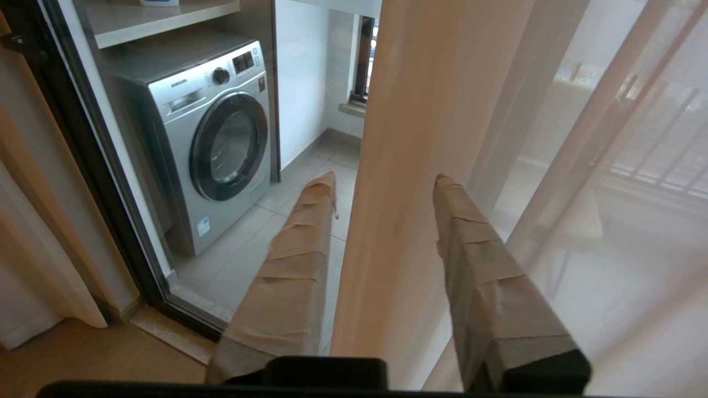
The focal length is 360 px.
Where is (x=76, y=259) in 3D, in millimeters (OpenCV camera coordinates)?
(-930, 179, 1151)

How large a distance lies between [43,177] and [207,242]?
78.4cm

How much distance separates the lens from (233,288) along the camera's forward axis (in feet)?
5.124

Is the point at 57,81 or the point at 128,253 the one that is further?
the point at 128,253

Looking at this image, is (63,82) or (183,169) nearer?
(63,82)

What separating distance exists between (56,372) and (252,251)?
817 mm

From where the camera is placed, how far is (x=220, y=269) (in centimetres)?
162.8

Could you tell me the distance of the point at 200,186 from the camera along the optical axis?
1.408m

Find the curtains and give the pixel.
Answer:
[409,166]

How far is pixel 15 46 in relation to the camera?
726 millimetres

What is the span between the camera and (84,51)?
834 mm

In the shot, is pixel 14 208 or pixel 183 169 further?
pixel 183 169

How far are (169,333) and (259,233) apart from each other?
0.595 metres

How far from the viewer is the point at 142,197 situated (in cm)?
118.4

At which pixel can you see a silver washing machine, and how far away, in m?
(209,138), 1.353 m

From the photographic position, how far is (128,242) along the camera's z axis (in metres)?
1.160

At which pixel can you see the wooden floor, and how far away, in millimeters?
(83, 359), 1266 millimeters

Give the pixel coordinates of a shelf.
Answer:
[160, 20]

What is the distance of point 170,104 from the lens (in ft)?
3.808

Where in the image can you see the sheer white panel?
(624,183)

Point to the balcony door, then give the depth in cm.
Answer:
(105, 188), 100.1 cm

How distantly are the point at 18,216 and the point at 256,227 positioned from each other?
955 mm

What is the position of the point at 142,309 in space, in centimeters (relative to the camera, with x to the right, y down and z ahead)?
(-86.9, 42.3, 142.0)
